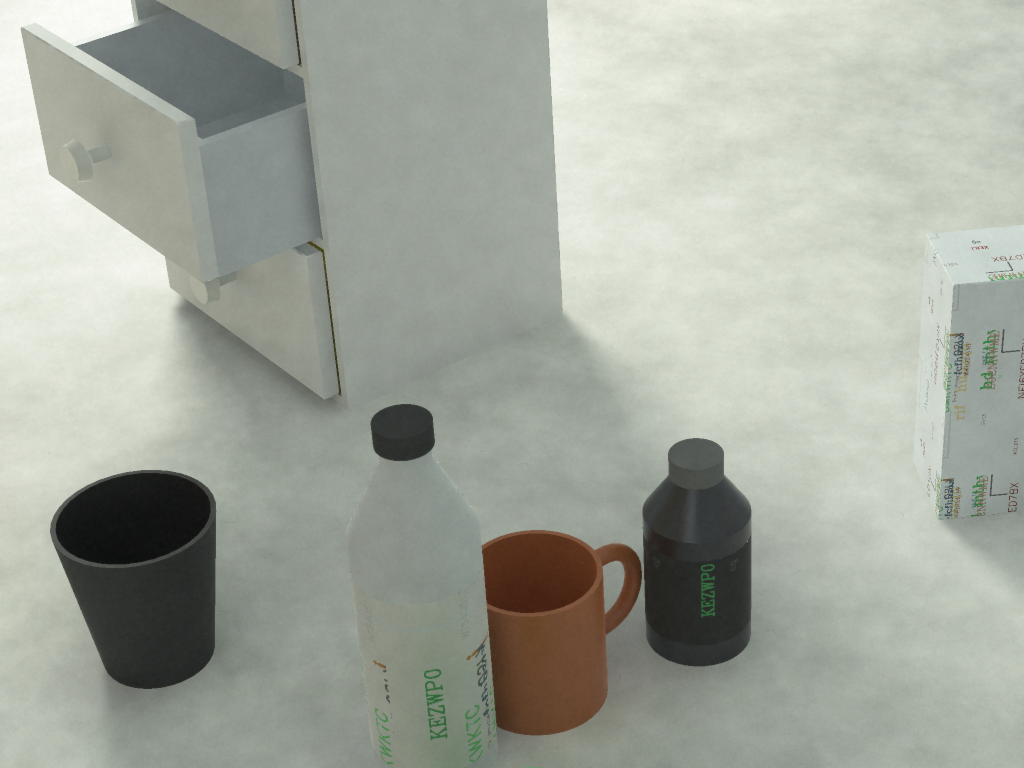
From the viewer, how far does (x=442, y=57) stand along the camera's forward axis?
1333mm

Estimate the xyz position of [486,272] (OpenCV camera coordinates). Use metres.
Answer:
(-0.017, -0.076, 1.433)

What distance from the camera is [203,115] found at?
1488 mm

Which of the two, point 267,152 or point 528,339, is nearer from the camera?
point 267,152

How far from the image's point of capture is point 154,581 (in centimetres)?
112.3

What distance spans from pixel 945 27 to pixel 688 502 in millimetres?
903

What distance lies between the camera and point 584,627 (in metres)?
1.10

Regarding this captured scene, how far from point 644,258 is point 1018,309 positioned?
417 millimetres

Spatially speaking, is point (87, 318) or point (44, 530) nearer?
point (44, 530)

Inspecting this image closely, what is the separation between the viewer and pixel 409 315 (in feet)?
4.61

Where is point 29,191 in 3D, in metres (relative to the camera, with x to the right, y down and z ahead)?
(-0.394, -0.157, 1.710)

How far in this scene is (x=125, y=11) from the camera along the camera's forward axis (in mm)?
2027

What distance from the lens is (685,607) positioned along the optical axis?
3.749 ft

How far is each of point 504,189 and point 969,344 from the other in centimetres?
35.9

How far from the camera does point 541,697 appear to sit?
1.11 metres

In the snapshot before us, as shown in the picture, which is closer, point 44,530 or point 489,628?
point 489,628

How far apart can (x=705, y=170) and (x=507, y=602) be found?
60.9 cm
